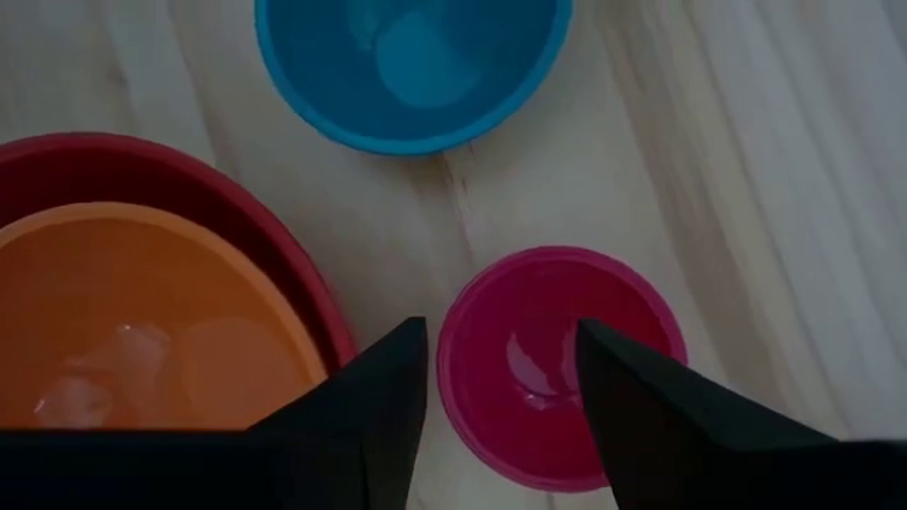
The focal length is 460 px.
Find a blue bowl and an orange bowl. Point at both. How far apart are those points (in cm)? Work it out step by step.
Blue bowl: pixel (404, 72), depth ≈ 26.8 cm
Orange bowl: pixel (156, 335), depth ≈ 25.5 cm
Difference across the image ≈ 20.5 cm
Depth difference = 26.8 - 25.5 = 1.3 cm
Distance = sqrt(difference across the image^2 + depth difference^2) = sqrt(20.5^2 + 1.3^2) = 20.5 cm
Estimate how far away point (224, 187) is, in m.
0.178
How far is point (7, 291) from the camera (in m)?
0.222
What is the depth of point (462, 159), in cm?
27.0
